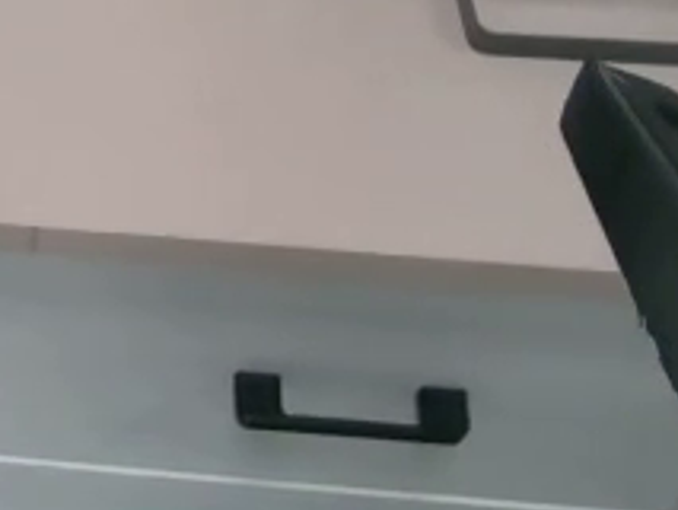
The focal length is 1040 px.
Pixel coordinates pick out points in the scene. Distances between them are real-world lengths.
Find the distance between the spot at pixel <552, 294> and the spot at pixel <253, 368>. Round it.
Answer: 0.15 meters.
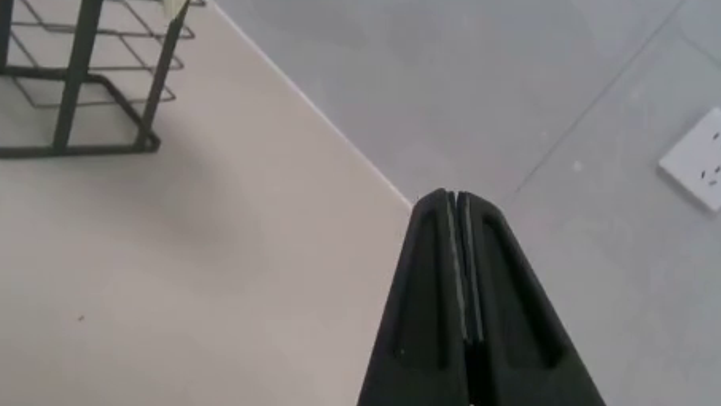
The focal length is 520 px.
Find the distance between the beige table at <102, 304> and the spot at pixel <266, 198>. Round it.
Answer: 0.20 meters.
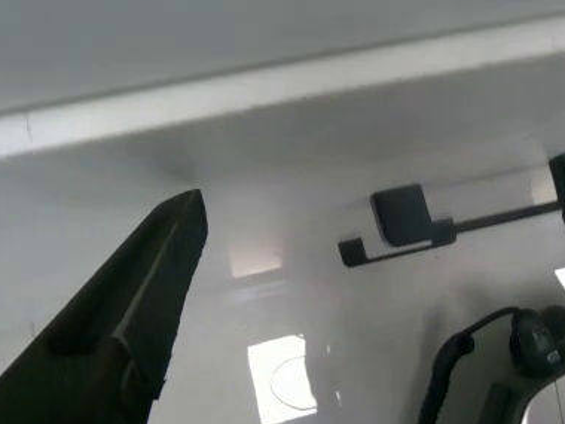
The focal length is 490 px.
Find the distance between the spot at pixel <176, 94> and the spot at pixel <185, 253>. Round it.
Answer: 0.04 meters.
